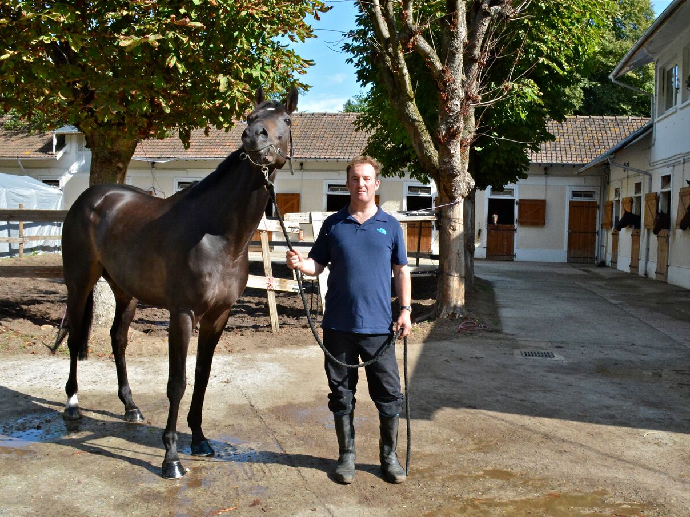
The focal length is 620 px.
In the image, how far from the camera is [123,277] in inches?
165

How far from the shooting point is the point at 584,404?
5017mm

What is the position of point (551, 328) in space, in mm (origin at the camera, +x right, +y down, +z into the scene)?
(2878, 983, 8607)

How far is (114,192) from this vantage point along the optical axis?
4665mm

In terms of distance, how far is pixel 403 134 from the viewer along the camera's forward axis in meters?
12.6

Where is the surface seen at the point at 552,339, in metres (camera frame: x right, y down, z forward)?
(2.64, 1.03, 7.87)

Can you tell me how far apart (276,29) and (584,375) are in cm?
478

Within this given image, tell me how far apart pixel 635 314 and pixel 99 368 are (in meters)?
8.10

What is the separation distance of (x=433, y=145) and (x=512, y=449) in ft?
19.1

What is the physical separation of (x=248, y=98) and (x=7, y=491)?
444 cm

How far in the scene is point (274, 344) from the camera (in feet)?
23.5

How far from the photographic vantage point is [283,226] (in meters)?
3.56

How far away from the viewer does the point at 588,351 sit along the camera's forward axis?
713 centimetres

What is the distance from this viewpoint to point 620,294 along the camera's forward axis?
1269cm

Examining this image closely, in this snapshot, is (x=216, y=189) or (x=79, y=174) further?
(x=79, y=174)

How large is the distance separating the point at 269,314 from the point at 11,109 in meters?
4.20

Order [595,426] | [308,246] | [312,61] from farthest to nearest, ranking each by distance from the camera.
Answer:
1. [308,246]
2. [312,61]
3. [595,426]

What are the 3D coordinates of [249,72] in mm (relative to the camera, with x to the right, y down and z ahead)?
(-976, -1913, 6365)

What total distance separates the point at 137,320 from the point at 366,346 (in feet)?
17.7

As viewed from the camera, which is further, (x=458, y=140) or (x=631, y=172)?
(x=631, y=172)

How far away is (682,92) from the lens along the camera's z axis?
14490 millimetres

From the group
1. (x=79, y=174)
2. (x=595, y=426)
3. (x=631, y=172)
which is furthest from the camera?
(x=79, y=174)

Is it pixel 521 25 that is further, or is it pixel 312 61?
pixel 521 25
